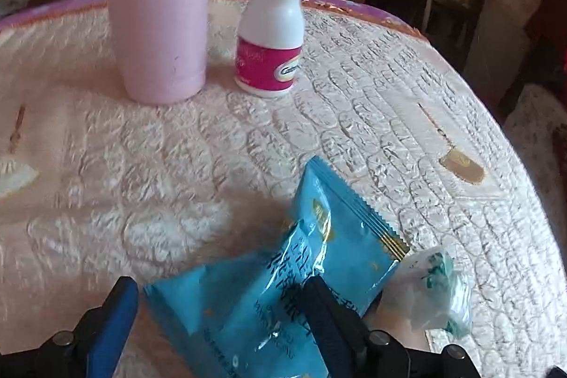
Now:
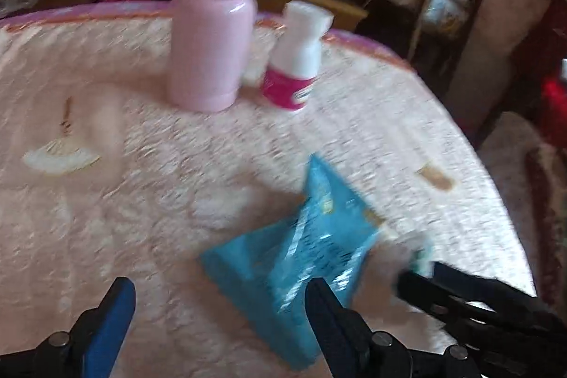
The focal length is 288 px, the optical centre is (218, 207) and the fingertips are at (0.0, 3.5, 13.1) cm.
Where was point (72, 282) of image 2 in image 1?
[9, 320]
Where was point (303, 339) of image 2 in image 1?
out of view
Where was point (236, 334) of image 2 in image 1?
out of view
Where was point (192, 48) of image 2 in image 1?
[135, 26]
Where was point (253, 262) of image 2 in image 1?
[206, 307]
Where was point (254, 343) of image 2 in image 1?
out of view
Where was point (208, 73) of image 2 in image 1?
[160, 54]
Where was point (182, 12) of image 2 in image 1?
out of view
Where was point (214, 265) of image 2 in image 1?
[158, 308]
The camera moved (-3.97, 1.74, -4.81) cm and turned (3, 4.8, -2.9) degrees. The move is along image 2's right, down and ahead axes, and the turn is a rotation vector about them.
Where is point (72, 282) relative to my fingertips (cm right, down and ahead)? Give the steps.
Match in image 1: (9, 320)
Lens distortion: too large to triangulate
Depth by eye: about 14.6 cm
Right of the camera: about -8.4 cm
Down from the camera: about 4.3 cm
Offset = (right, down, depth) - fingertips = (-8.4, 4.3, 14.6) - (0.0, 3.5, 13.1) = (-8.4, 0.8, 1.5) cm
Would closing now pinch that exact spot? no
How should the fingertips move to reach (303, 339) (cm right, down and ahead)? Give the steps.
Match in image 1: out of view, so can't triangulate
Depth by eye: about 13.5 cm
Right of the camera: about 4.5 cm
Down from the camera: about 6.9 cm
Offset = (right, down, depth) - fingertips = (4.5, 6.9, 13.5) - (0.0, 3.5, 13.1) = (4.5, 3.4, 0.4) cm
Would closing now pinch that exact spot? no
